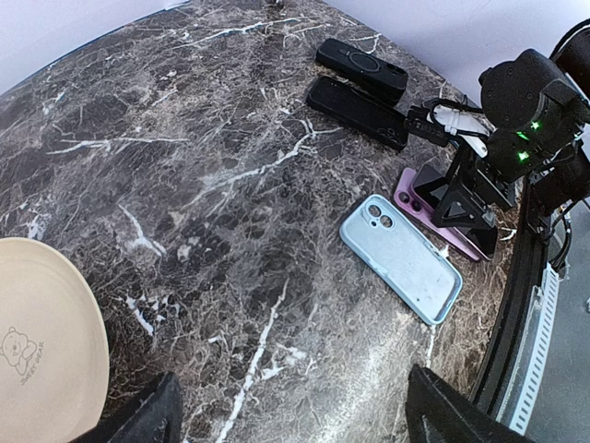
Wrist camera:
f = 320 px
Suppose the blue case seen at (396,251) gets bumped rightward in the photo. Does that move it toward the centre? no
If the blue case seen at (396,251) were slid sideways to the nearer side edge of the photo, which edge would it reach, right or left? right
